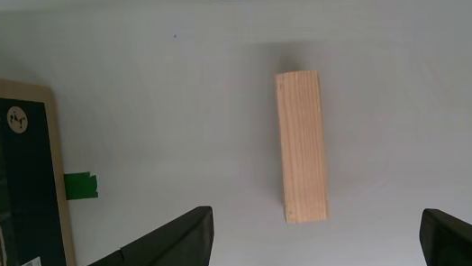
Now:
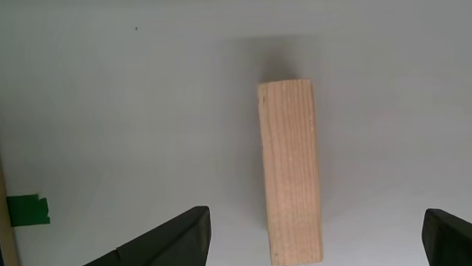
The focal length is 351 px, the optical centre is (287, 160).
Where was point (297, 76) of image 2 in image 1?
[307, 70]
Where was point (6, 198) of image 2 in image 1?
[63, 176]
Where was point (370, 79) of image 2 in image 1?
[365, 76]
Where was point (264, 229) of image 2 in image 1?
[278, 203]
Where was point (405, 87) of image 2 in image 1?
[395, 83]
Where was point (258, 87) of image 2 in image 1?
[276, 76]
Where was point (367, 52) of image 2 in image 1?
[362, 54]
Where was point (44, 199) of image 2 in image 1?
[94, 176]
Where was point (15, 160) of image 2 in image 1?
[72, 144]
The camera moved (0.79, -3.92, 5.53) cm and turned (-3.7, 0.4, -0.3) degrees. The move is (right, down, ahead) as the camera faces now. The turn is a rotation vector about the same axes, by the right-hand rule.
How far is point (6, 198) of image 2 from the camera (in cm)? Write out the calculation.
Match in image 1: (63, 176)
Lens distortion: small
With the camera's turn undone = (63, 176) rotated by (3.7, -0.4, 0.3) degrees = (60, 152)
Shift in x = 60 - 6 = 54 px
Pixels from centre = 60 - 287 = -227 px
Depth = (focal length × move right - pixels from centre × move ahead) / shift = (351 × 0.79 - (-227) × 5.53) / 54 = (277.29 - (-1255.31)) / 54 = 1532.6 / 54 = 28.4 cm
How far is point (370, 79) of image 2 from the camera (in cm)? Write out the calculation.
Match in image 1: (365, 76)
Lens distortion: small
With the camera's turn undone = (365, 76) rotated by (3.7, -0.4, 0.3) degrees = (364, 52)
Shift in y = 52 - 79 = -27 px
Pixels from centre = 52 - 160 = -108 px
Depth = (focal length × move down - pixels from centre × move ahead) / shift = (351 × (-3.92) - (-108) × 5.53) / (-27) = (-1375.92 - (-597.24)) / (-27) = -778.68 / (-27) = 28.8 cm
